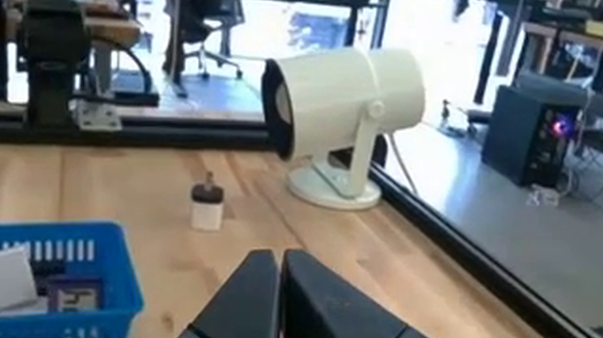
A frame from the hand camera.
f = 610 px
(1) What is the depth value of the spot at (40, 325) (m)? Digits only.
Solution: 0.3
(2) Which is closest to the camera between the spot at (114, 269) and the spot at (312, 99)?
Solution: spot at (114, 269)
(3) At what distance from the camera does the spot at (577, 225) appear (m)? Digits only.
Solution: 3.0
